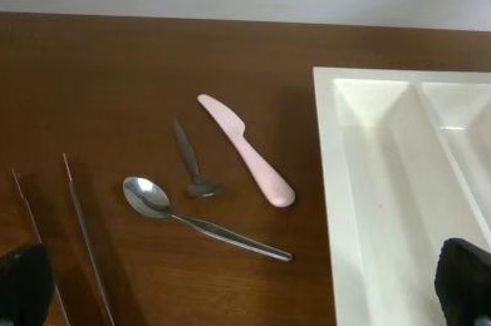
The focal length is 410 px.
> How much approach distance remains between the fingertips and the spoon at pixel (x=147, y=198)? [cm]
19.5
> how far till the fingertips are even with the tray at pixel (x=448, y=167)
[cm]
17.6
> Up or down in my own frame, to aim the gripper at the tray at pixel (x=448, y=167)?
down
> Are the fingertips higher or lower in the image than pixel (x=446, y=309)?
higher
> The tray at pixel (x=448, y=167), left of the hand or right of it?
right
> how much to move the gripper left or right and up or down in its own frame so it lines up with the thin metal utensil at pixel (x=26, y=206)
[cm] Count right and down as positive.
-17.6, 13.3
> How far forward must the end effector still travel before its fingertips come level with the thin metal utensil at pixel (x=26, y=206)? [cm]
18.9
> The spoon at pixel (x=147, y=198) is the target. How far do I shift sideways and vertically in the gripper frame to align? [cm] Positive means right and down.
-8.0, 12.9
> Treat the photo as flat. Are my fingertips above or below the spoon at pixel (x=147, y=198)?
below
